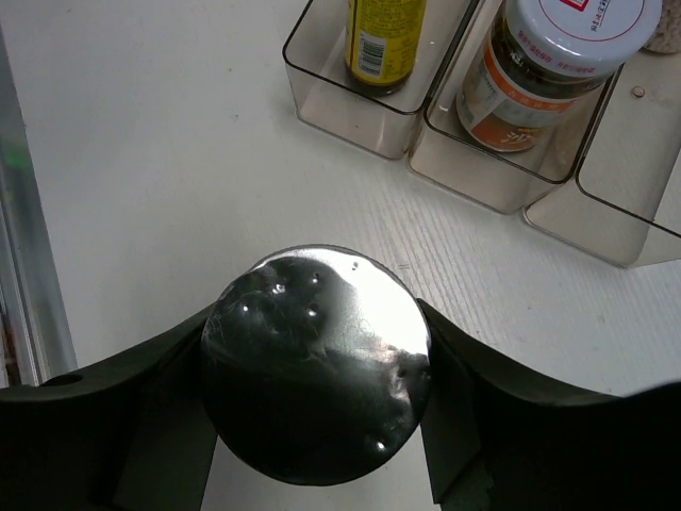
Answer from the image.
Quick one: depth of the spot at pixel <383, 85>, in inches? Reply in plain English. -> The spot at pixel <383, 85> lies at roughly 10.0 inches from the camera.
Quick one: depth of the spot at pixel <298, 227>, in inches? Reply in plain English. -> The spot at pixel <298, 227> lies at roughly 10.1 inches from the camera.
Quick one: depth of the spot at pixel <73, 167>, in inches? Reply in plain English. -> The spot at pixel <73, 167> lies at roughly 10.4 inches from the camera.
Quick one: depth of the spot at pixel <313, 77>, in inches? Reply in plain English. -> The spot at pixel <313, 77> lies at roughly 8.2 inches from the camera.
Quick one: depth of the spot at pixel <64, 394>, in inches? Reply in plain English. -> The spot at pixel <64, 394> lies at roughly 2.4 inches from the camera.
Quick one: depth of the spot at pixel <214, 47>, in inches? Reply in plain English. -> The spot at pixel <214, 47> lies at roughly 10.9 inches from the camera.
